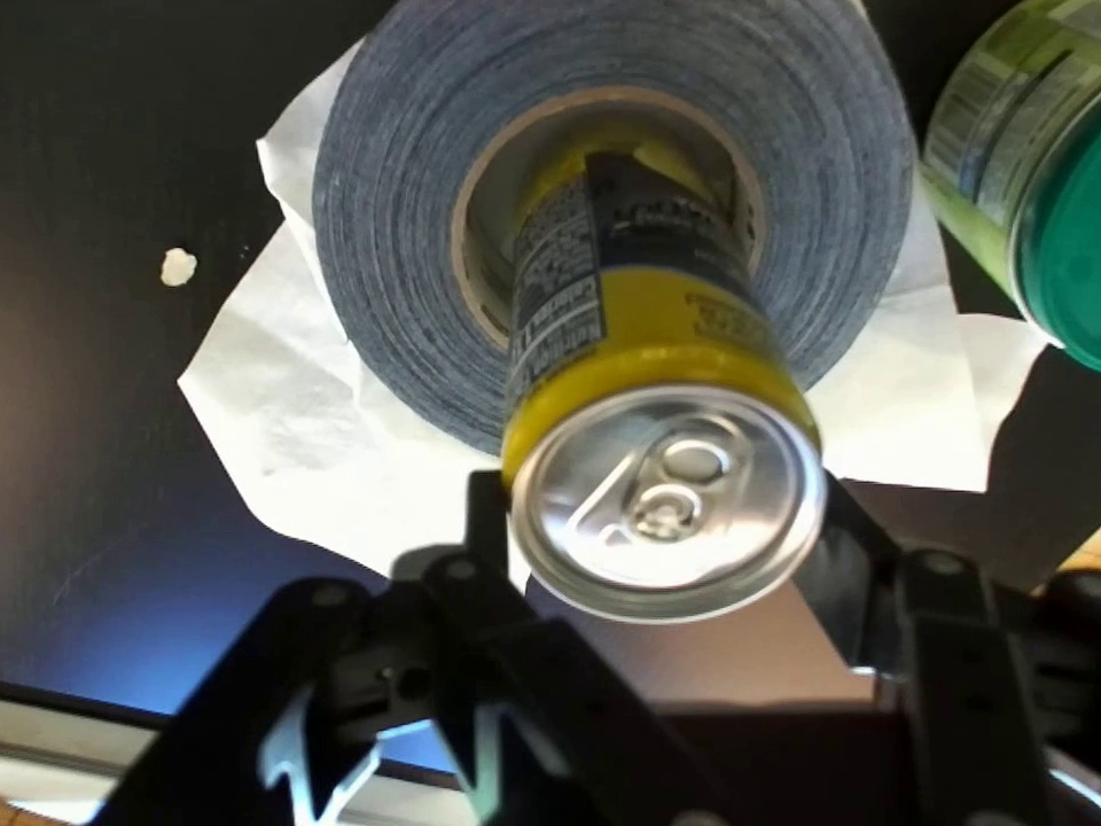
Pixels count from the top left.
Q1. Set the gripper width for the can: how wide is it?
A1. ~4.8 cm.

Q2. Report the depth value at the can.
A2. ~13.8 cm.

Q3. The dark tape roll is how far from the camera?
A3. ~22.4 cm.

